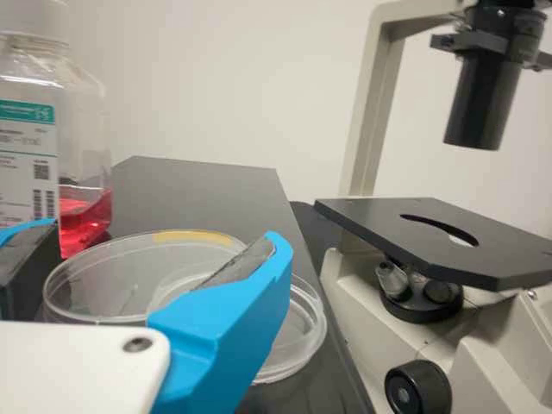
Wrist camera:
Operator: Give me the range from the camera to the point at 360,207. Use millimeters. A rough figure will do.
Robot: 468 mm
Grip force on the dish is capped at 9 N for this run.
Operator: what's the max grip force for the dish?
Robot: 9 N
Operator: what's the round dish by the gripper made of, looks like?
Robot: It looks like clear, thin plastic.
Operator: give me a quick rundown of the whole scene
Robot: A gripper with blue fingers is at a round dish on a dark surface. A microscope with a black stage stands on the right, and a bottle holding red-pink liquid is on the left. The wall behind is plain and pale.
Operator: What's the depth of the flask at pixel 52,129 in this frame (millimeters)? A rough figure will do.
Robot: 248 mm
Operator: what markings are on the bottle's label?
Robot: Teal band, printed text and square codes
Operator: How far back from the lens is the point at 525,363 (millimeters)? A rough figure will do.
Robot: 290 mm
